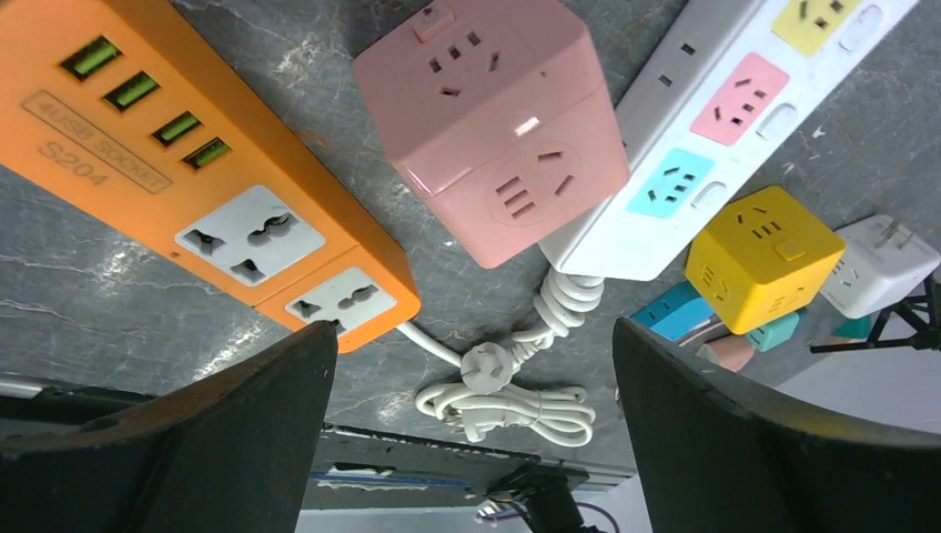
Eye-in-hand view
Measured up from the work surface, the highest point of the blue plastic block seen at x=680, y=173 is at 3.1 centimetres.
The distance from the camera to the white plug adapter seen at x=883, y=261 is 36.0 centimetres.
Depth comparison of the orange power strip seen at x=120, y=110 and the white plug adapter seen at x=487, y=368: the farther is the white plug adapter.
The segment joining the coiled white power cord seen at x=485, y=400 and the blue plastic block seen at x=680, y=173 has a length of 19.6 centimetres.
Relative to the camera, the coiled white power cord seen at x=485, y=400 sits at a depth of 32.9 centimetres.
